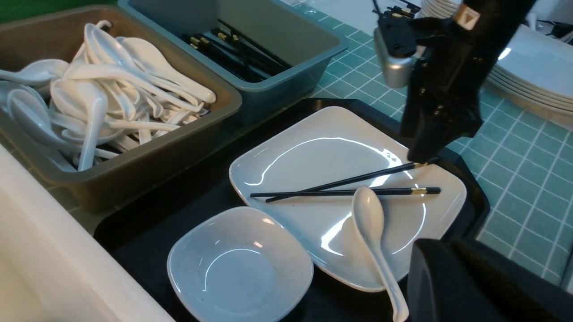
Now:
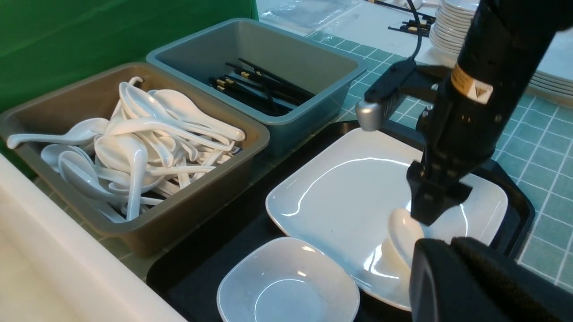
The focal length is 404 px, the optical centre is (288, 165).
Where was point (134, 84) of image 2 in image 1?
[101, 27]
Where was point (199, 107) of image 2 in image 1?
[170, 62]
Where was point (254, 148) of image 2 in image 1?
[223, 112]
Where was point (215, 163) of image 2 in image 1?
[180, 123]
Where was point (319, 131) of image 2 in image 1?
[292, 105]
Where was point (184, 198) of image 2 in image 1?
[143, 154]
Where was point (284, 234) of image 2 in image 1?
[244, 203]
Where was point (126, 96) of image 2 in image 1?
[91, 39]
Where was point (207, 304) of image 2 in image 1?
[156, 268]
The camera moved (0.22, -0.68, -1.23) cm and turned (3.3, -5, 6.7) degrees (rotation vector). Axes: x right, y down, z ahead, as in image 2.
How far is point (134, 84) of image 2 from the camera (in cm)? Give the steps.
Same point in image 1: (101, 27)
Lens distortion: small
Corrected for the turn = (101, 27) rotated by (-3.3, 5, -6.7) degrees = (132, 76)
Parallax in y = 76 - 84 = -8 px, too small to triangulate
Estimated depth ~ 62.3 cm
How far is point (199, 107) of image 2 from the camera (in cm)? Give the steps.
Same point in image 1: (170, 62)
Lens distortion: small
Corrected for the turn = (170, 62) rotated by (-3.3, 5, -6.7) degrees = (199, 100)
Parallax in y = 100 - 107 = -7 px, too small to triangulate
Estimated depth ~ 56.6 cm
